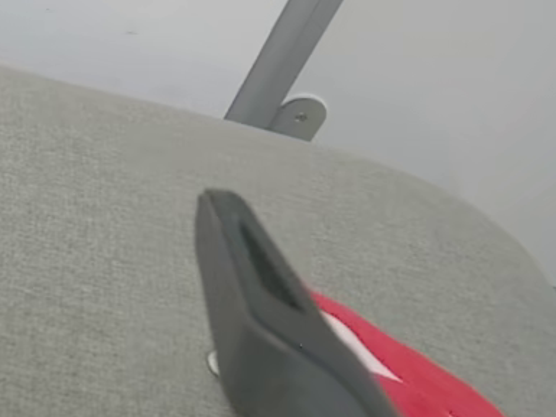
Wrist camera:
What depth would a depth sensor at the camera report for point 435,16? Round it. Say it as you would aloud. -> sixty-six centimetres
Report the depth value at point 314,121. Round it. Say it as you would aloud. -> seventy-two centimetres
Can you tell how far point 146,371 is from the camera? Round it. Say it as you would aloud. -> twenty-six centimetres
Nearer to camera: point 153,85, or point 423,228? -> point 423,228
